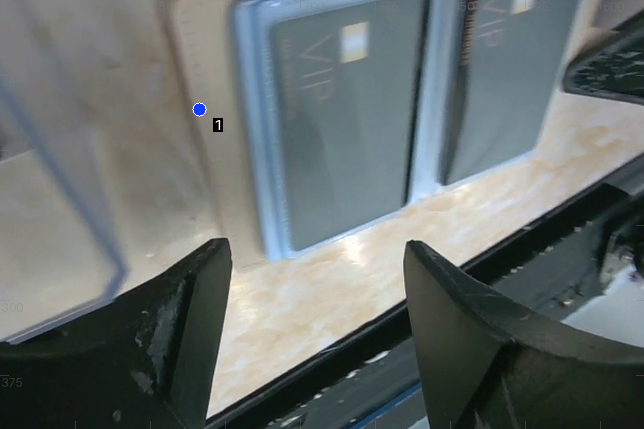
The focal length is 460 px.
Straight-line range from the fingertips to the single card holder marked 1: 2 in.
